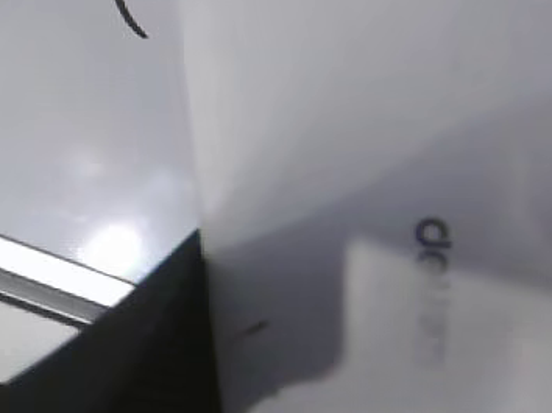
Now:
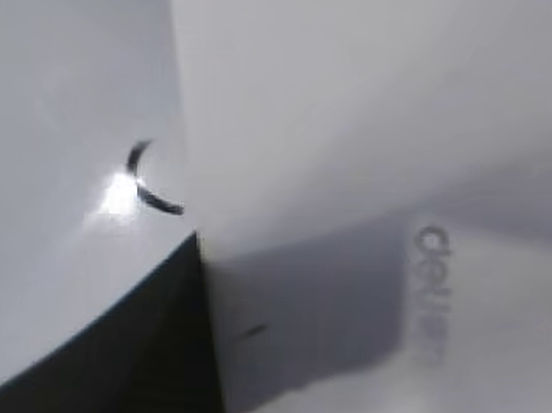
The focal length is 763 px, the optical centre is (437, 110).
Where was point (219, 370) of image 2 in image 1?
on the gripper
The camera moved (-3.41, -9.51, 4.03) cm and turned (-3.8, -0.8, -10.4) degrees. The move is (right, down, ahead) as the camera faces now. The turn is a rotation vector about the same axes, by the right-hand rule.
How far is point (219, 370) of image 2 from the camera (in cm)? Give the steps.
Match in image 1: it moves with the camera, so can't triangulate
Estimated depth ≈ 10.4 cm
